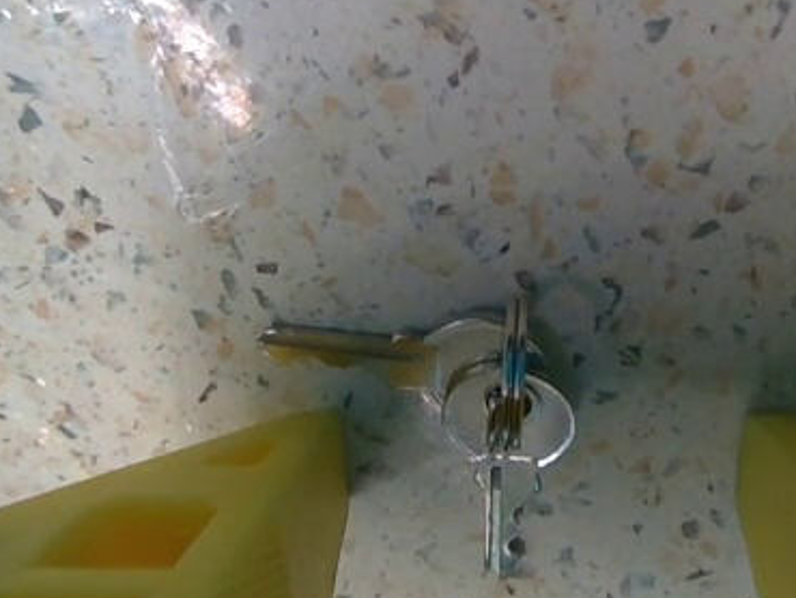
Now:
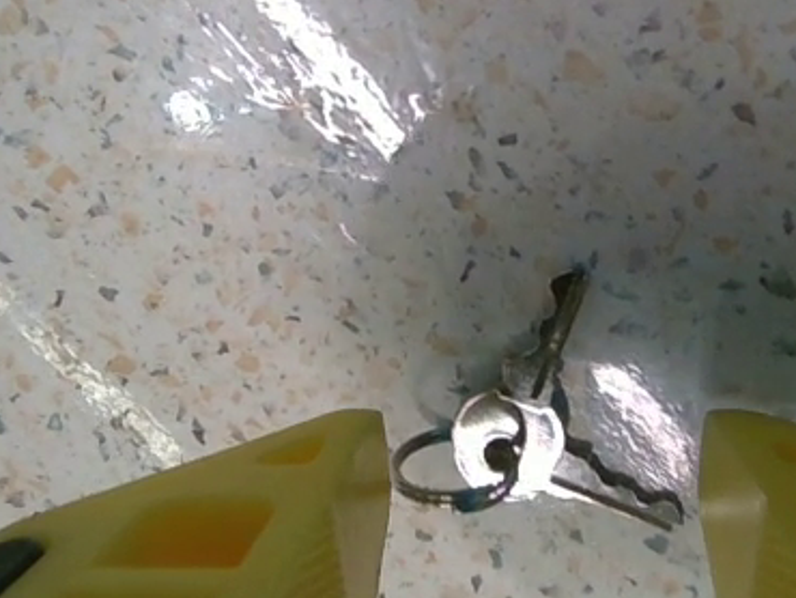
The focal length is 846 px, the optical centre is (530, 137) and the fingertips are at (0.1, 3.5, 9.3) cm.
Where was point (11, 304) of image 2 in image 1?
out of view
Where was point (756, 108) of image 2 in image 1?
[539, 278]
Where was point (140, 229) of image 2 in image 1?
out of view
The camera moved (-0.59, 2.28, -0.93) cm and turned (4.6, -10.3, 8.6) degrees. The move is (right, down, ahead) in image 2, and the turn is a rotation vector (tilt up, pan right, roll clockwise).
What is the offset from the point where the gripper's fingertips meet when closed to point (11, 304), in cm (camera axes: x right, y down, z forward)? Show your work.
Match in image 1: out of view, so can't triangulate
Depth by eye ≈ 11.5 cm
Right of the camera = (x − centre x) × depth ÷ focal length = (11 − 530) × 11.5 ÷ 846 = -7.1 cm
Down from the camera = (y − centre y) × depth ÷ focal length = (304 − 137) × 11.5 ÷ 846 = 2.3 cm
From the fingertips = (right, down, depth) − fingertips = (-7.1, 2.3, 11.5) − (0.1, 3.5, 9.3) = (-7.2, -1.2, 2.2) cm
Between the fingers? no
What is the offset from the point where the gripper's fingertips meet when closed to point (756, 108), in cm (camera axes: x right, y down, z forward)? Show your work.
Match in image 1: (539, 278)
Lens distortion: small
Corrected for the turn = (539, 278) rotated by (-4.6, 10.3, -8.6) degrees = (721, 338)
Parallax in y = 338 − 108 = 230 px
Pixels from centre = 338 − 137 = 201 px
Depth = (focal length × move down − pixels from centre × move ahead) ÷ parallax = (846 × 2.28 − 201 × (-0.93)) ÷ 230 = (1928.88 − (-186.93)) ÷ 230 = 2115.81 ÷ 230 = 9.2 cm
Right of the camera = (x − centre x) × depth ÷ focal length = (756 − 530) × 9.2 ÷ 846 = 2.5 cm
Down from the camera = (y − centre y) × depth ÷ focal length = (108 − 137) × 9.2 ÷ 846 = -0.3 cm
From the fingertips = (right, down, depth) − fingertips = (2.5, -0.3, 9.2) − (0.1, 3.5, 9.3) = (2.4, -3.8, -0.1) cm
Between the fingers? no
